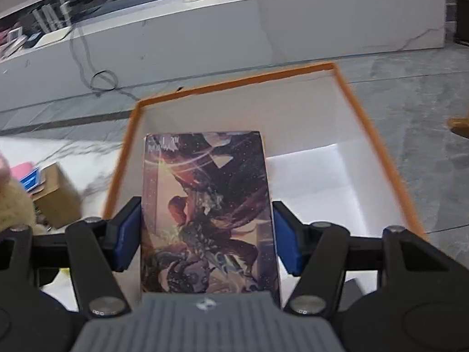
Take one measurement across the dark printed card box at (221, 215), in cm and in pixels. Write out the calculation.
Real size ≈ 4.8 cm
Edges: (142, 215), (271, 215)
Size in the image = 271 - 142 = 129 px
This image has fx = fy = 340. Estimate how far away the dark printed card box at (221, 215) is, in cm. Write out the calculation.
Distance from the camera = focal length × real size / size in the image = 340 × 4.8 / 129 = 12.7 cm
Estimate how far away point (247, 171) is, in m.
0.133
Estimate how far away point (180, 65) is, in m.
1.446
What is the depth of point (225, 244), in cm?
11.7
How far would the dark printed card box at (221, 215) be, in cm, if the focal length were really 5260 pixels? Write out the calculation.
Distance from the camera = focal length × real size / size in the image = 5260 × 4.8 / 129 = 195.7 cm
